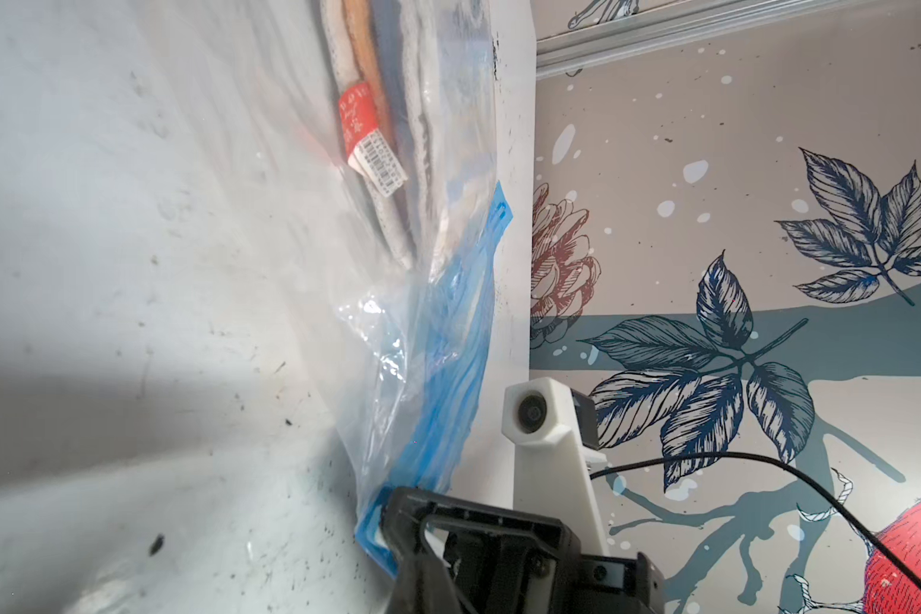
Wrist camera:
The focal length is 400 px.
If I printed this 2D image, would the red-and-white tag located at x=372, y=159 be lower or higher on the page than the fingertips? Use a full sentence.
In the 2D image, the red-and-white tag located at x=372, y=159 appears higher than the fingertips.
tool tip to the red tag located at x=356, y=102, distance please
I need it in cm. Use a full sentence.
From the end effector fingertips to the red tag located at x=356, y=102 it is 14.6 cm.
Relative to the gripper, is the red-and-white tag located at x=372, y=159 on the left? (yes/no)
yes
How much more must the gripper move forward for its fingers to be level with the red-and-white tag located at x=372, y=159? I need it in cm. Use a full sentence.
The remaining forward travel before the fingers are even with the red-and-white tag located at x=372, y=159 is 10.5 cm.
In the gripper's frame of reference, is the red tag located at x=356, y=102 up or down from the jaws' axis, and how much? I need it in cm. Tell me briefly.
The gripper should go 9.7 cm up.
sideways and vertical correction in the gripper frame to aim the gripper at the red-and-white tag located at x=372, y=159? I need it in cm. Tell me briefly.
It's 1.8 cm to the left and 7.9 cm up.
